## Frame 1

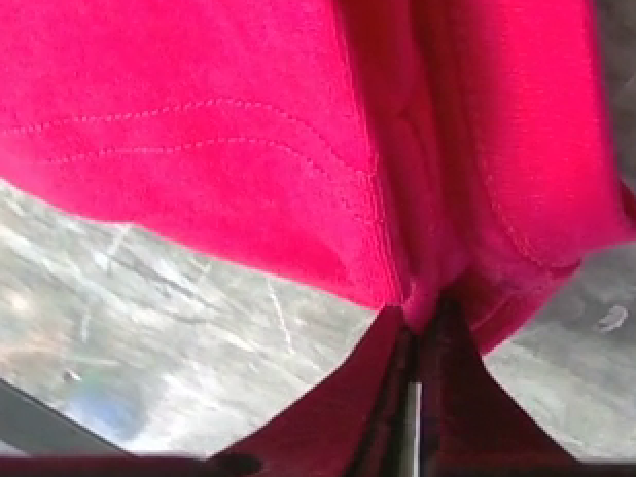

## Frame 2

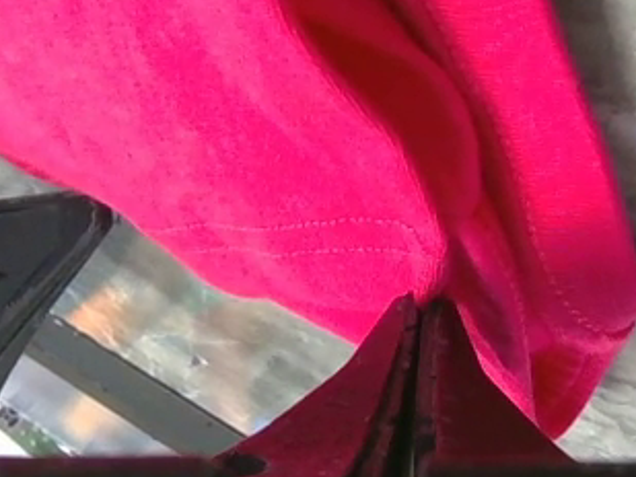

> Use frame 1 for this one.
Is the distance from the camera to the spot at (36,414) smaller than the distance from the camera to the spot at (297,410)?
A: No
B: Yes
A
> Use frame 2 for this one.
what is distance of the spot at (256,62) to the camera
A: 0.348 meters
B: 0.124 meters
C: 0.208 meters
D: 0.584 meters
B
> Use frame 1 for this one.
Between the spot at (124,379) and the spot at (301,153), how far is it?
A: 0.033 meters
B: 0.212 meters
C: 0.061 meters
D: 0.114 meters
B
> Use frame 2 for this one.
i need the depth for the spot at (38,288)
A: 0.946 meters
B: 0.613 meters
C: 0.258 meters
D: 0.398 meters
C
